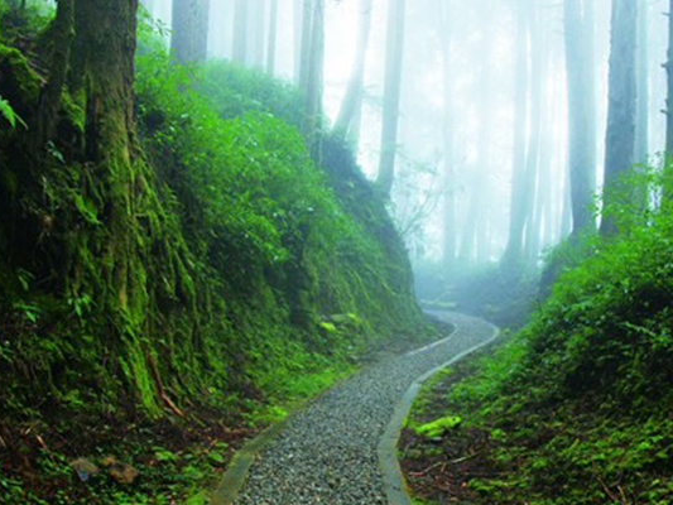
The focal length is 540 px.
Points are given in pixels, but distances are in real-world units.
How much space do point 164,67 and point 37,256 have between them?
5436 millimetres

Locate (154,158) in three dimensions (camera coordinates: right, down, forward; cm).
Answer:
(-285, -148, 854)

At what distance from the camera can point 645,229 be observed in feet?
24.7

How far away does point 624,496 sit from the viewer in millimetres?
3846

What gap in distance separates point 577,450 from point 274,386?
517 centimetres

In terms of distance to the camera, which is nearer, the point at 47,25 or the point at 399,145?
the point at 47,25

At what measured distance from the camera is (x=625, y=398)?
5.11 meters

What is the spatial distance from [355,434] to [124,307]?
322 cm

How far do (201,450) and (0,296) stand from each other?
7.89 ft

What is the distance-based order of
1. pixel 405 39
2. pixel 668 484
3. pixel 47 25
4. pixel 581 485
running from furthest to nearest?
pixel 405 39 > pixel 47 25 > pixel 581 485 > pixel 668 484

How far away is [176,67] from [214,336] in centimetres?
455

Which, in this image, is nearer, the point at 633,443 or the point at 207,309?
the point at 633,443

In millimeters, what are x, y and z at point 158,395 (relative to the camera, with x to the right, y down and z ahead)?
(-1977, 1592, 6046)

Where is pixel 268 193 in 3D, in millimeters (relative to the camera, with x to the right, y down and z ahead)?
(-1528, -1316, 12165)

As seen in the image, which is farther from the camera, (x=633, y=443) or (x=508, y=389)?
(x=508, y=389)

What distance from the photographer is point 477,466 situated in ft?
18.4

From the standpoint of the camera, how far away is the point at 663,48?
3667cm

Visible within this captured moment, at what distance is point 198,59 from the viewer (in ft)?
47.2

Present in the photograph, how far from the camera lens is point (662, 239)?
248 inches

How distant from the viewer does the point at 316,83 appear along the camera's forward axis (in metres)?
18.3

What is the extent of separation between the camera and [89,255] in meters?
5.81

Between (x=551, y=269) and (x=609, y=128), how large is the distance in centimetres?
547

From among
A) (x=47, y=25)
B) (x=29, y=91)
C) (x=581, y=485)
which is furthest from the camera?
(x=47, y=25)
